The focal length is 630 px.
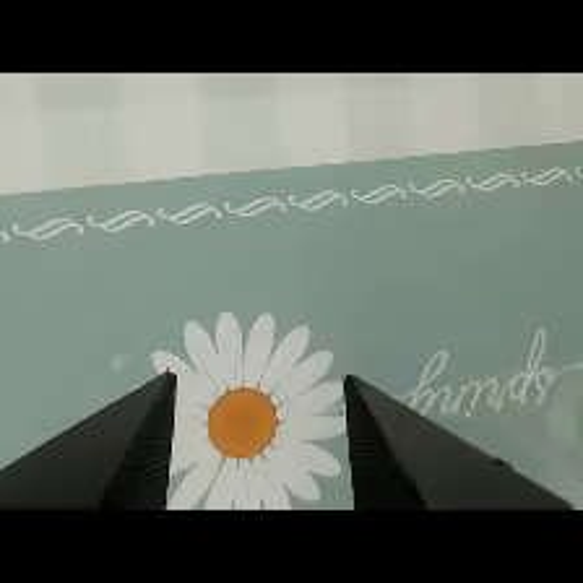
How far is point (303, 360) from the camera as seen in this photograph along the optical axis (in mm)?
343

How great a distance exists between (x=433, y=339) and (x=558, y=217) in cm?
10.8

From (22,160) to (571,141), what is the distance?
309mm

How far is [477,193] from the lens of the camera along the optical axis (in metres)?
0.361

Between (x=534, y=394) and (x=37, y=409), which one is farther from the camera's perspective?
(x=534, y=394)

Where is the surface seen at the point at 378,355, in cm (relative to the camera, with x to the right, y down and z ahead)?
(6.1, 3.0, 35.3)

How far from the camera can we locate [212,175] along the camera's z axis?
32.7 centimetres

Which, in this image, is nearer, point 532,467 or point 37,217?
point 37,217

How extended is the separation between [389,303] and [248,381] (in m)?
0.091

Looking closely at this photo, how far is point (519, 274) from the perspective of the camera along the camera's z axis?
0.370 m

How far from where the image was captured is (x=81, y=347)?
0.317 meters

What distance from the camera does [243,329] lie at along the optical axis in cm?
33.5

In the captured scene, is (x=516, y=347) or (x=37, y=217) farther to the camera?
(x=516, y=347)

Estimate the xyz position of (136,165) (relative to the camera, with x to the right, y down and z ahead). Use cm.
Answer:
(-6.9, -7.0, 31.8)

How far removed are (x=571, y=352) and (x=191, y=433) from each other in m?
0.234

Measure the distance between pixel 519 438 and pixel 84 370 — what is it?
0.838 feet

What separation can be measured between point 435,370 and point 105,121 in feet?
0.743

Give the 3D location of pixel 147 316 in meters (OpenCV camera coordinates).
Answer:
(-0.064, 0.007, 0.323)

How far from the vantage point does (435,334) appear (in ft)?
1.183

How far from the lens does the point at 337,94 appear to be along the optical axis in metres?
0.340

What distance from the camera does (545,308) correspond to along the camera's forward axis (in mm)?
375
